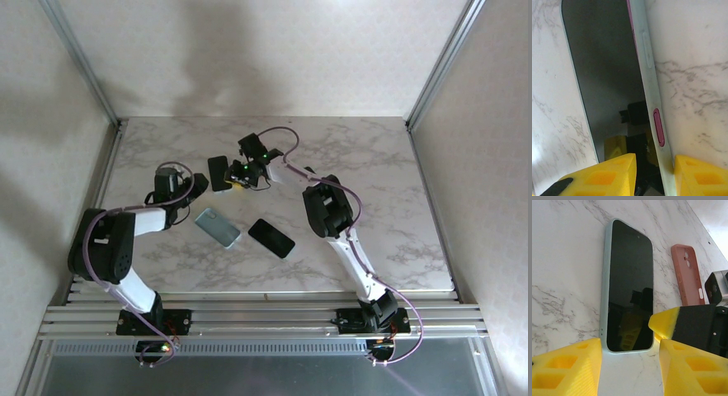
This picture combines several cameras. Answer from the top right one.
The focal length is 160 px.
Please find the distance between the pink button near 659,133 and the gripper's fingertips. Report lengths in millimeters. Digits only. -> 19
